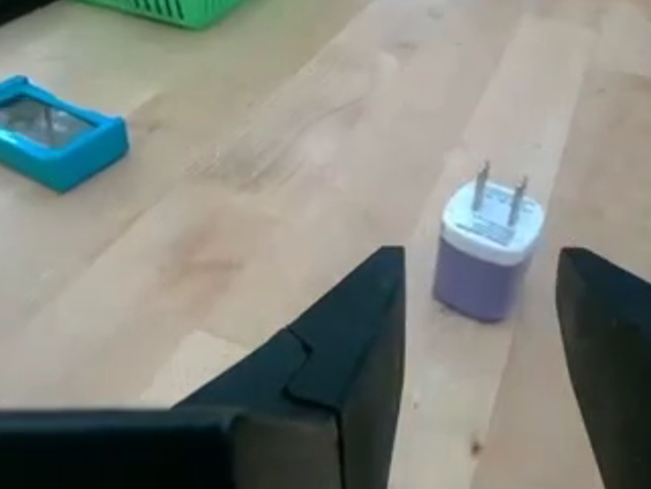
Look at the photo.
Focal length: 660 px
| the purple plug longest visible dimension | 0.044 m |
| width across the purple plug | 0.028 m |
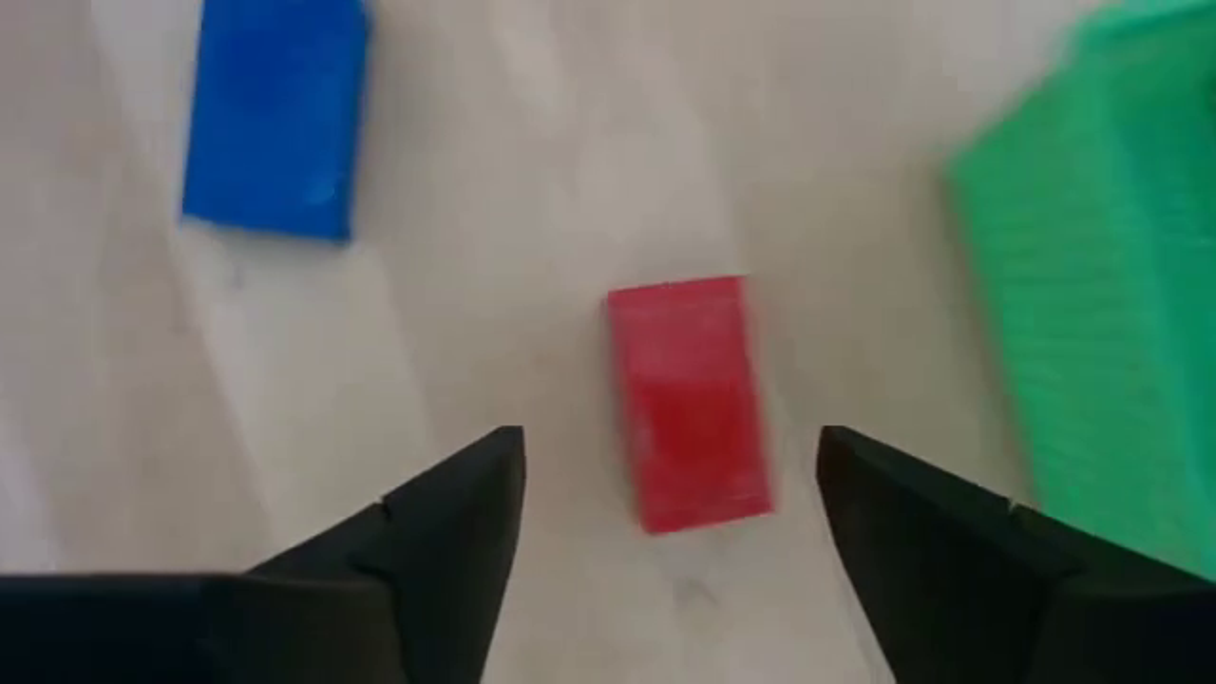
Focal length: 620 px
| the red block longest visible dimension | 0.062 m |
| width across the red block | 0.035 m |
